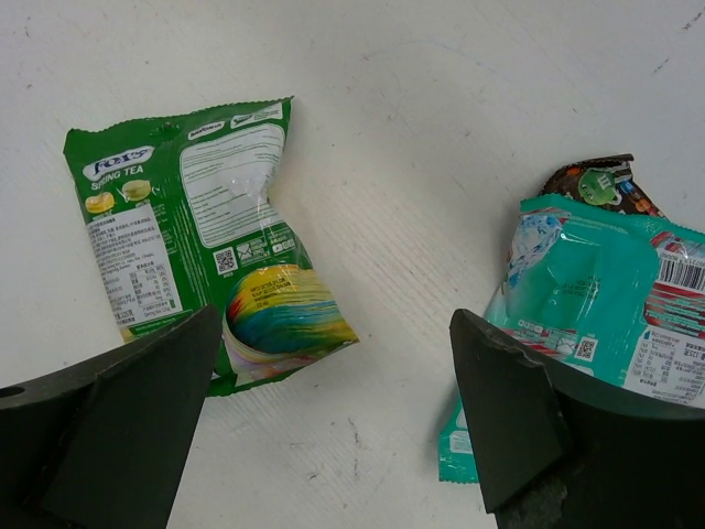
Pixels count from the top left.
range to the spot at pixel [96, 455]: 3.1 in.
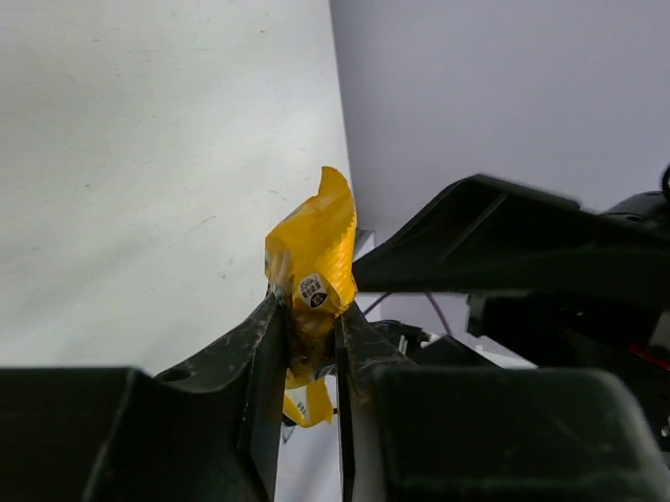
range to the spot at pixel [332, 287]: 4.4 in.
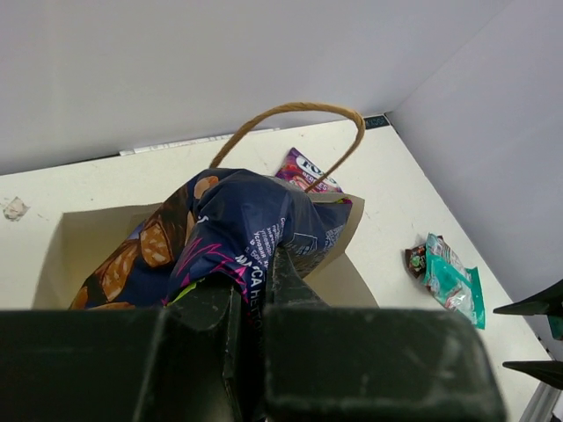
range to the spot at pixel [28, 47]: 12.4 in.
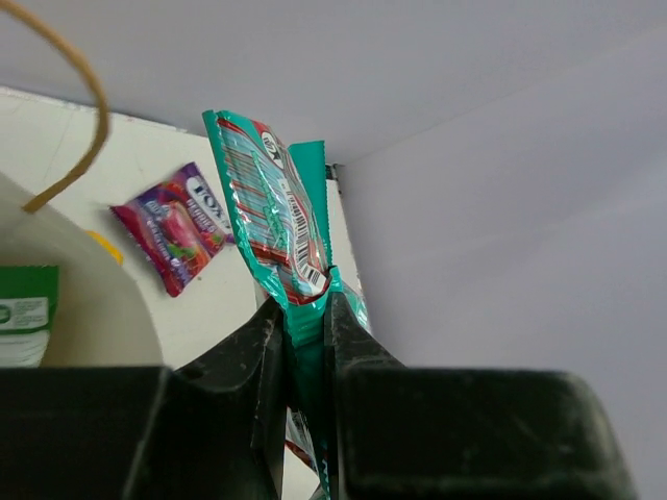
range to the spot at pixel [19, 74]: 16.7 in.
